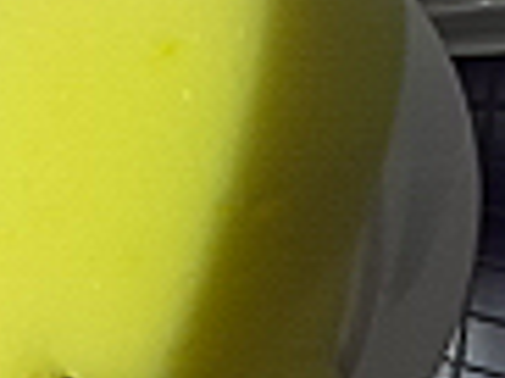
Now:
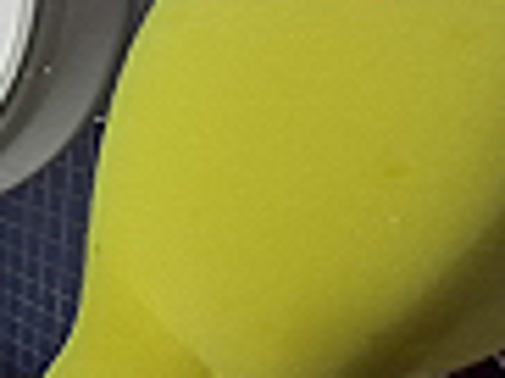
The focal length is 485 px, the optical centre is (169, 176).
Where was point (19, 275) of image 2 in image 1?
out of view
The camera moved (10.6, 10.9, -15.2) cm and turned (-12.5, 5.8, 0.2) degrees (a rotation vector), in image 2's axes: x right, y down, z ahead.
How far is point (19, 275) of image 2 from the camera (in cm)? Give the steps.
In image 1: out of view, so can't triangulate
Estimated depth ≈ 107.2 cm
